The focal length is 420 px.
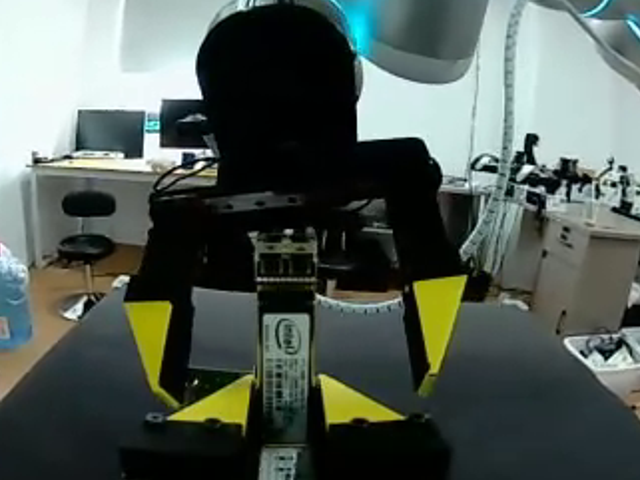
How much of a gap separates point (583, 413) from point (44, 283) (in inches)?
108.88

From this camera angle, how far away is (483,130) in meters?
2.89

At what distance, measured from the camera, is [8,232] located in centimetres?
212.9

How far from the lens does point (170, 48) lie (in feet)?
8.97

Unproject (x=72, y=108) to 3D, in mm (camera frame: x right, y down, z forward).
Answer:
(-1892, -1009, 2713)

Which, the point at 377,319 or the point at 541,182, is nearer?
the point at 377,319

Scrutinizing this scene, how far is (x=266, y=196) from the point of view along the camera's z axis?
0.626 feet

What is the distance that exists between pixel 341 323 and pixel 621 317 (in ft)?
6.26

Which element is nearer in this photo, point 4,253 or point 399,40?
point 399,40

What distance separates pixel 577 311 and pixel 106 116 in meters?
3.30

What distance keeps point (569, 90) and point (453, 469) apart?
326.4 cm

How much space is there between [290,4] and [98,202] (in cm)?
223.1

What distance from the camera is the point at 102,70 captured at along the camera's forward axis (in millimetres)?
2749

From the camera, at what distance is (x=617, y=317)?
5.601 ft

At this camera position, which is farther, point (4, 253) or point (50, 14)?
point (50, 14)

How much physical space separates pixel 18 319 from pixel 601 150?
3963 millimetres

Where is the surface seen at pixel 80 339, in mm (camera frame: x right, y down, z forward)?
(-295, 128, 452)

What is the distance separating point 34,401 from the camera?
32.2 centimetres

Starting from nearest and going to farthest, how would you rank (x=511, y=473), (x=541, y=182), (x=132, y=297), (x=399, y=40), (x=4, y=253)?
(x=132, y=297), (x=399, y=40), (x=511, y=473), (x=4, y=253), (x=541, y=182)

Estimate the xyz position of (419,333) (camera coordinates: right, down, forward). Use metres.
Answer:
(0.034, 0.032, 0.137)

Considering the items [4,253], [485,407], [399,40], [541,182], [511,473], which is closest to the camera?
[399,40]

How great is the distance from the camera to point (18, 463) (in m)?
0.24

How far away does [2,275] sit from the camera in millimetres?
1450
